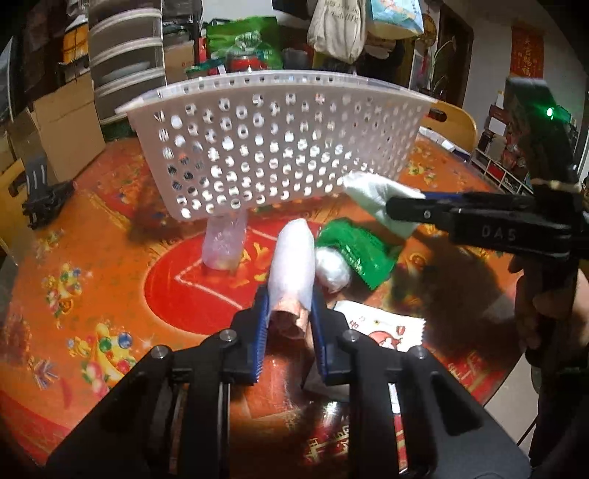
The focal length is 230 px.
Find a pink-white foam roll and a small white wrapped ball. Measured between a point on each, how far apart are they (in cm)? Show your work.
Pink-white foam roll: pixel (292, 265), depth: about 12.5 cm
Small white wrapped ball: pixel (331, 268), depth: about 14.3 cm
Gap in the image plane: about 2.6 cm
Depth gap = 14.3 - 12.5 = 1.8 cm
Total distance = sqrt(gap in the image plane^2 + depth gap^2) = sqrt(2.6^2 + 1.8^2) = 3.2 cm
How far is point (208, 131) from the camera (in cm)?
14.0
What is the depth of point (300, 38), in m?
0.987
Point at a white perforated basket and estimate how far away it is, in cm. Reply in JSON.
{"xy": [279, 147], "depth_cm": 16.6}
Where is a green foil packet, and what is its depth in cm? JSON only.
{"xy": [355, 254], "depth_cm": 15.8}
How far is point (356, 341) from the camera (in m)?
0.074
